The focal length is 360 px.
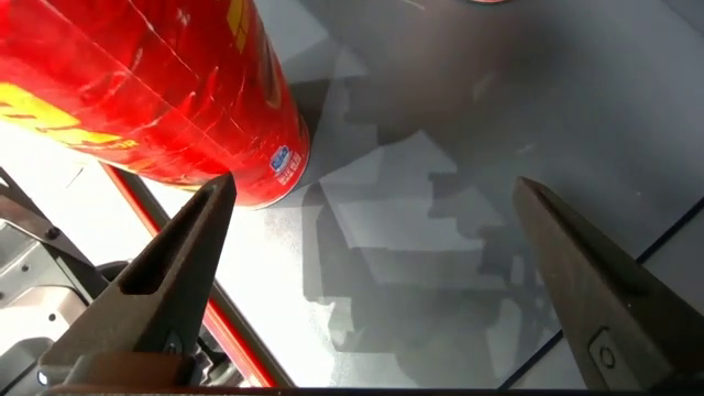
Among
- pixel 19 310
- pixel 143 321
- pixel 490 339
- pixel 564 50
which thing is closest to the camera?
pixel 143 321

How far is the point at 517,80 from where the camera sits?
8.44 inches

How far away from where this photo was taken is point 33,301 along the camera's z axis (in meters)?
0.31

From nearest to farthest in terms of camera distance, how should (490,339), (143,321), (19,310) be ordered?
(143,321), (490,339), (19,310)

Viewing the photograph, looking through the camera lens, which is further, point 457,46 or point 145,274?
point 457,46

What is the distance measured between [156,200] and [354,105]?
127mm

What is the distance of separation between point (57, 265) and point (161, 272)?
34.0 cm

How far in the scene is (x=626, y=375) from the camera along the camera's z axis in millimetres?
70

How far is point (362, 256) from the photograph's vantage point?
194 millimetres

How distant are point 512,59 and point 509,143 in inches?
2.11

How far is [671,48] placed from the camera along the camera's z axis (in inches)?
8.62

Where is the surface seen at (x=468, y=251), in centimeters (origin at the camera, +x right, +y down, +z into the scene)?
(6.4, 2.9, 19.5)

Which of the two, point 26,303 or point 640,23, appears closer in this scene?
point 640,23

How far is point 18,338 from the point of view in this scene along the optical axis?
301 mm

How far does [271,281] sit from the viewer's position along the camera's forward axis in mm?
191

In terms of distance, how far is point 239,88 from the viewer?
0.354 feet

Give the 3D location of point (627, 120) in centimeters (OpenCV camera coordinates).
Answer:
(16.3, -4.6, 21.0)

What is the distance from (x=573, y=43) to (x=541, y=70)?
0.03m

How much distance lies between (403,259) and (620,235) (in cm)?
12.2

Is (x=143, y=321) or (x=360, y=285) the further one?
(x=360, y=285)

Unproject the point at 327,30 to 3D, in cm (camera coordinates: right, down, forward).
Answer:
(-1.5, -10.3, 22.1)

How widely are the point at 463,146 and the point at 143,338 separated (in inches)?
7.20

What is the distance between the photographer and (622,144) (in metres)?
0.21
